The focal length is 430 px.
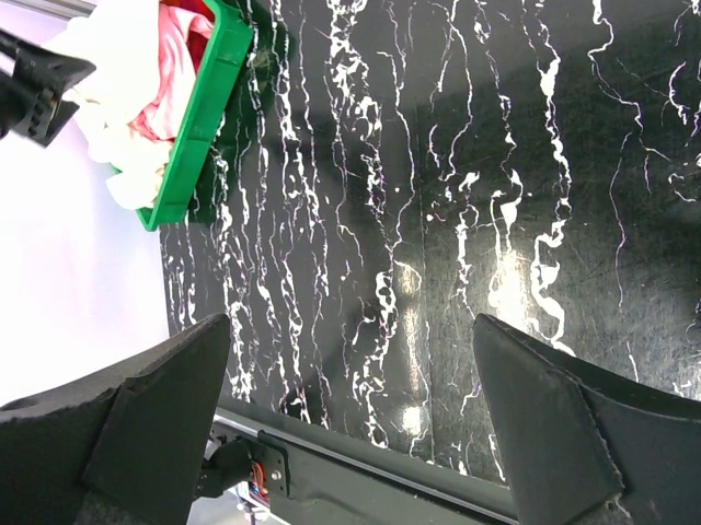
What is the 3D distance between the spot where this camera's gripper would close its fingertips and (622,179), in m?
0.270

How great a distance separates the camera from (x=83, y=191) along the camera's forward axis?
77.4 centimetres

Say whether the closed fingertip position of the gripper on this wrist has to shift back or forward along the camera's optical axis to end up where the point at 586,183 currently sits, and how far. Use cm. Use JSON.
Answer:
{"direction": "forward", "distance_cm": 17.8}

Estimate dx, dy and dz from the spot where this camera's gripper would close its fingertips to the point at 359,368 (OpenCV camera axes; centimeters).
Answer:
(0.8, 9.9, 35.4)

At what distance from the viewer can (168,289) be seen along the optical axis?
32.07 inches

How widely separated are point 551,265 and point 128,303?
2.536 ft

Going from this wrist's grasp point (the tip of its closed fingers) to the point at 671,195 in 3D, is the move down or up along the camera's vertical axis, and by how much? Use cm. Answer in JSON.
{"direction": "up", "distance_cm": 6.9}

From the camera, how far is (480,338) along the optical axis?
0.144 metres

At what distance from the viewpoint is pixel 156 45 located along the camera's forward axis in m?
0.573

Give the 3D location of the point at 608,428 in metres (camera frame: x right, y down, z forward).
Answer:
(0.042, 0.027, 0.071)

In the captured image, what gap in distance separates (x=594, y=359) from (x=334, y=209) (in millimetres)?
307

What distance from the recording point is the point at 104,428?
0.075 meters

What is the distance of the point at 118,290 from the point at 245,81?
481mm

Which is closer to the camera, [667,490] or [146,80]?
[667,490]

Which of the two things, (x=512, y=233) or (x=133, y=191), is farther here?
(x=133, y=191)

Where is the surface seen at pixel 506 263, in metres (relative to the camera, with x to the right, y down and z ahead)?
(0.133, -0.004, 0.375)

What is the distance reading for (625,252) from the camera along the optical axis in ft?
1.032

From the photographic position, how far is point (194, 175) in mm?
689

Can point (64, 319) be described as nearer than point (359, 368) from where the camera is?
No

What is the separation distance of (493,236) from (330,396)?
0.963ft

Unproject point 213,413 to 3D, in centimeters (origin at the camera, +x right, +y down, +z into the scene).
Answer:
(-4.4, 4.6, 13.3)

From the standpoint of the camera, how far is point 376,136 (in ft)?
1.500

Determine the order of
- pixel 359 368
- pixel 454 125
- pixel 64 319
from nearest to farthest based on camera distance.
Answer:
pixel 454 125 → pixel 359 368 → pixel 64 319

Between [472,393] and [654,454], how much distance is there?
0.367 meters

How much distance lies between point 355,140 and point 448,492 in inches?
15.33

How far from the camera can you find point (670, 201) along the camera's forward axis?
29.4 cm

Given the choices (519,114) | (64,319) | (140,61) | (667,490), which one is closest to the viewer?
(667,490)
